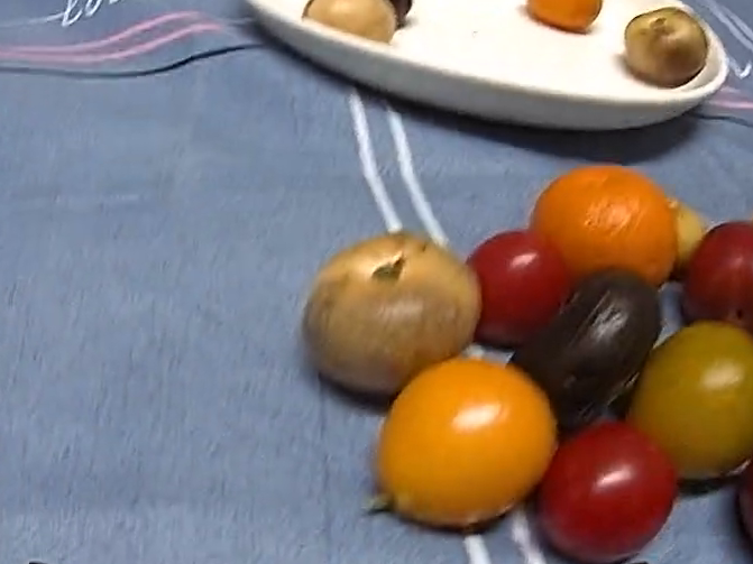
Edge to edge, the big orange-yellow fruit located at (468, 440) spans 0.036 m.
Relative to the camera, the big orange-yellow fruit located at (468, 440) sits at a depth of 0.136 m.
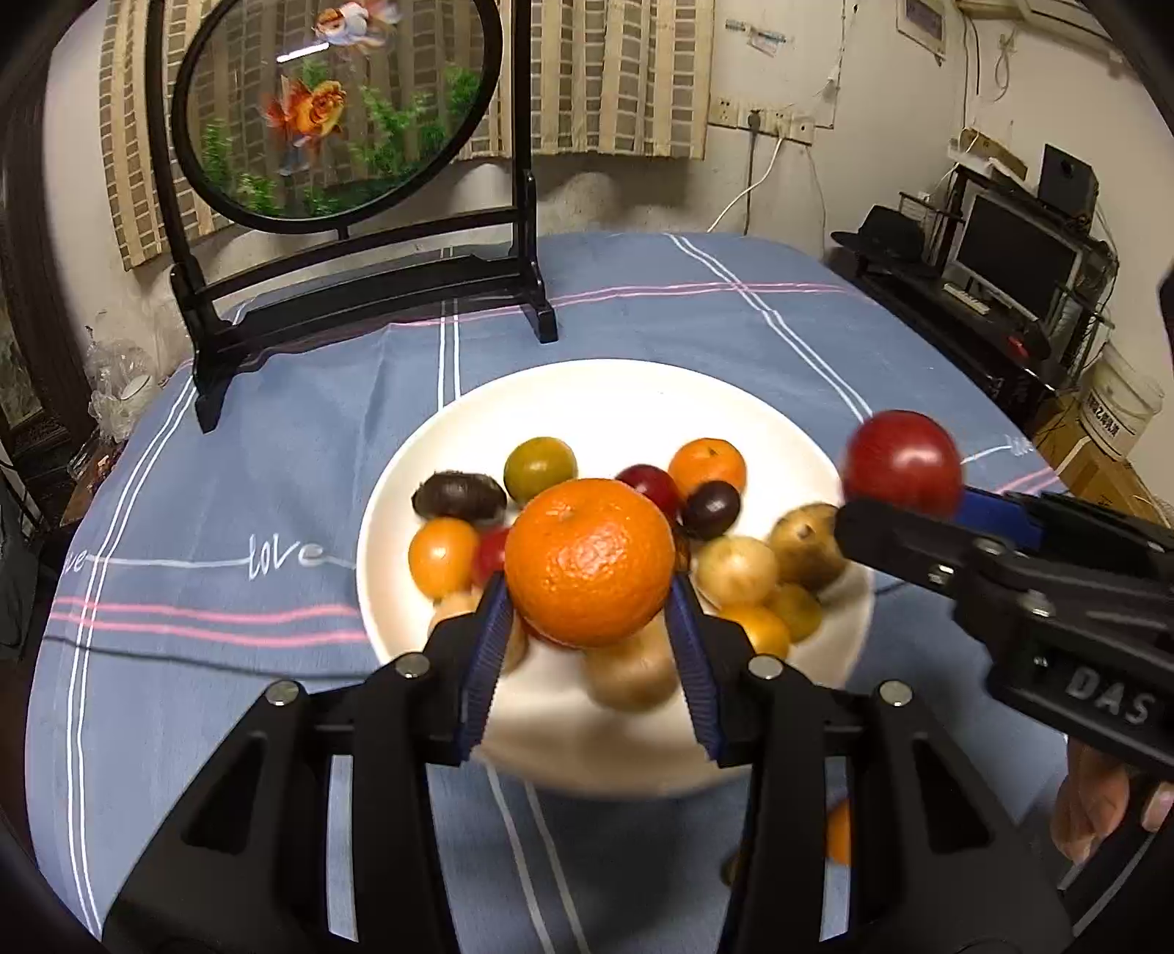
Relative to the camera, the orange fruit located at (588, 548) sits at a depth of 0.103 m.
